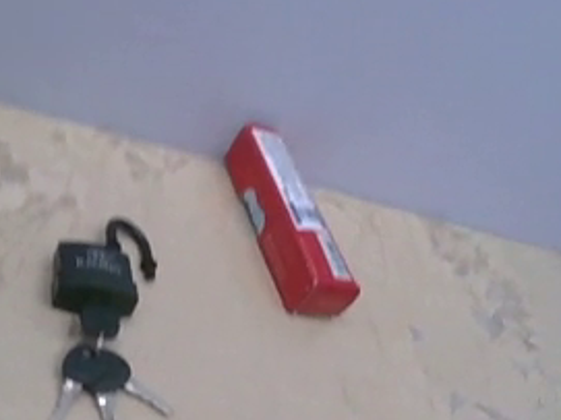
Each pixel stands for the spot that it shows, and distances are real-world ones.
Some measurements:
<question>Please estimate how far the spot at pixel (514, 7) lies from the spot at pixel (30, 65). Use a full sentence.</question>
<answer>The spot at pixel (514, 7) and the spot at pixel (30, 65) sit about 41.3 cm from each other.</answer>
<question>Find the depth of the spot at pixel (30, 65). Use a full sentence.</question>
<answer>From the viewpoint of this photo, the spot at pixel (30, 65) is 64.5 cm away.</answer>
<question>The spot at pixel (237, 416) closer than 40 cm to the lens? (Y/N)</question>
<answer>N</answer>
